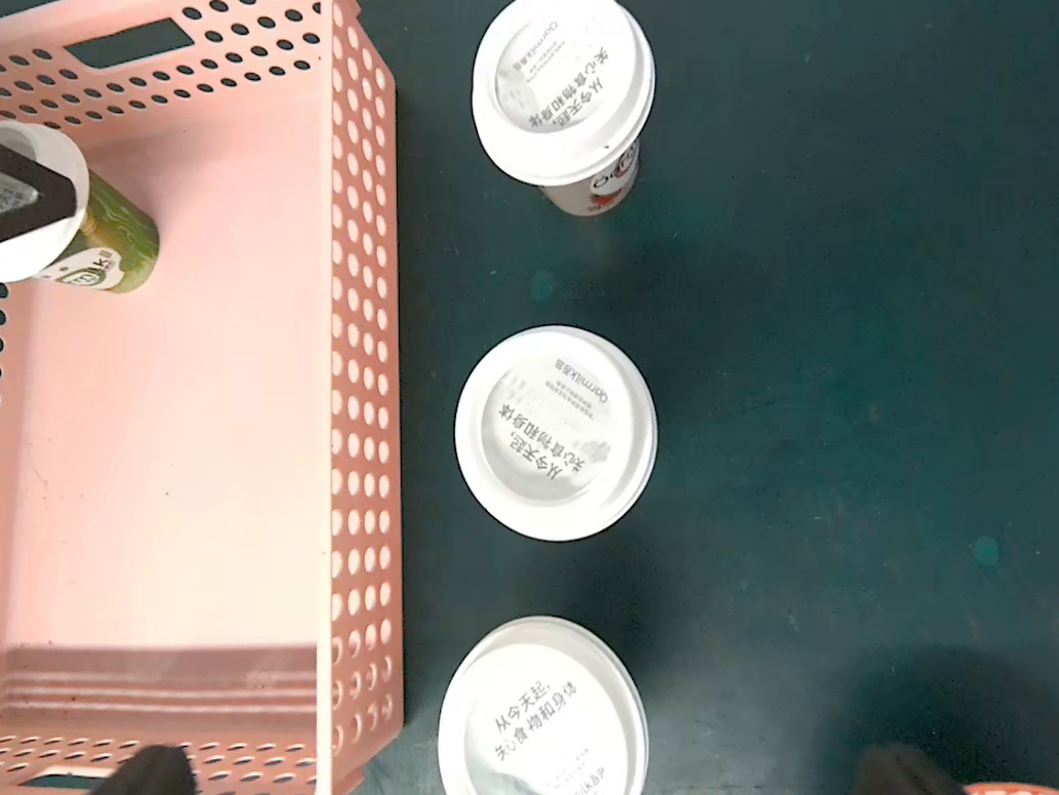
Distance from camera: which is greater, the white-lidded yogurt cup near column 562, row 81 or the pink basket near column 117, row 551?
the pink basket
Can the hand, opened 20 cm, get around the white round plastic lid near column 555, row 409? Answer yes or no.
yes
